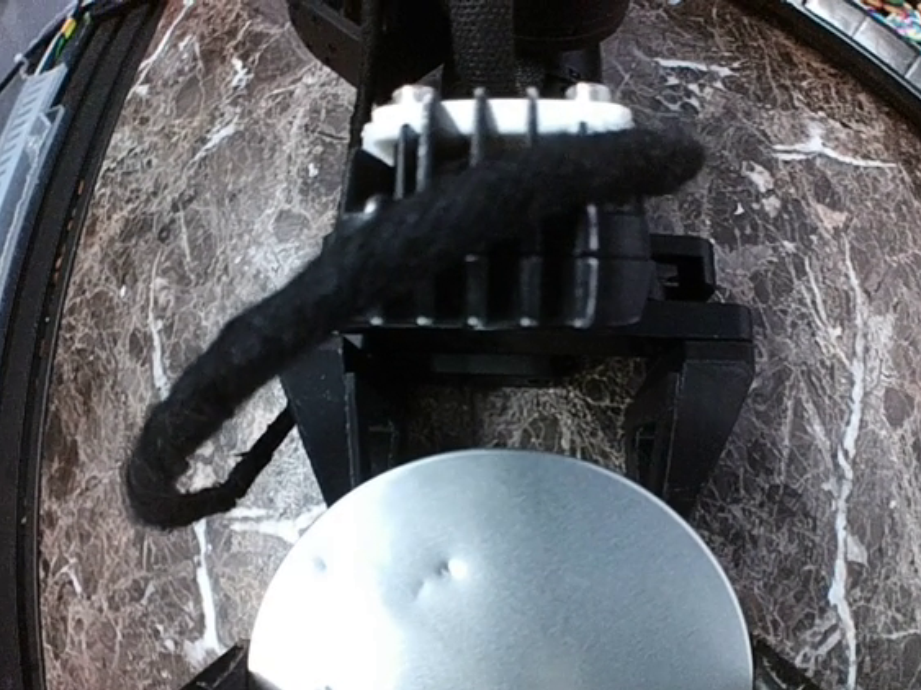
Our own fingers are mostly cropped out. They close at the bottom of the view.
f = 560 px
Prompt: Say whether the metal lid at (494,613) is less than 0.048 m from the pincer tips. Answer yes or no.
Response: Yes

